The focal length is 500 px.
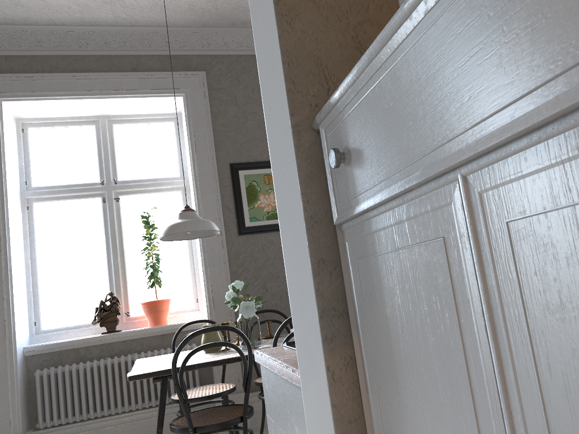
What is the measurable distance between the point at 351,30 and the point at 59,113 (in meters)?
4.03

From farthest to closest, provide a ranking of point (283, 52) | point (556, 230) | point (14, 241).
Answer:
point (14, 241) > point (283, 52) > point (556, 230)

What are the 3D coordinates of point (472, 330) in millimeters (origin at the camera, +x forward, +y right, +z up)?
(450, 145, -102)

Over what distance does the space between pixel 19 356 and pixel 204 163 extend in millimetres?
1967

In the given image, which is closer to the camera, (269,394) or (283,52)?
(283,52)

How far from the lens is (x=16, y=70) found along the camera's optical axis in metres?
3.89

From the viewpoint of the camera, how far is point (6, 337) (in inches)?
139

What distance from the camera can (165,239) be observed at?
3180 mm

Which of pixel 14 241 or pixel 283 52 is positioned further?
pixel 14 241

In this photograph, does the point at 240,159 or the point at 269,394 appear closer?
the point at 269,394

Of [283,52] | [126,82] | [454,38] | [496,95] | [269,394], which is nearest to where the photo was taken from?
[496,95]

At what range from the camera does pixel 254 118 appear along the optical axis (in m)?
4.36

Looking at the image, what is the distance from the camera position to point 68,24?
3.88 meters

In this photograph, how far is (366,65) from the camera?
58 cm

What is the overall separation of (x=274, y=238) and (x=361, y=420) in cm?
351

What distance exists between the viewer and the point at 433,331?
518mm

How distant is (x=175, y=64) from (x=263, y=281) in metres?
1.98

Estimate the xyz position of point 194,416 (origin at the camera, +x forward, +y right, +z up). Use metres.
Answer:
(2.71, -0.63, -1.08)

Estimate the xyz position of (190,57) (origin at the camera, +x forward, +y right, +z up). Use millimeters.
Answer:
(4294, -1036, 1370)

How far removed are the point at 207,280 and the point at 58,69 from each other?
2052 millimetres

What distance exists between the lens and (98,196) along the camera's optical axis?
4269 millimetres

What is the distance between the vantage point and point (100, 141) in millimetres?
4355

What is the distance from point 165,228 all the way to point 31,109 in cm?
196
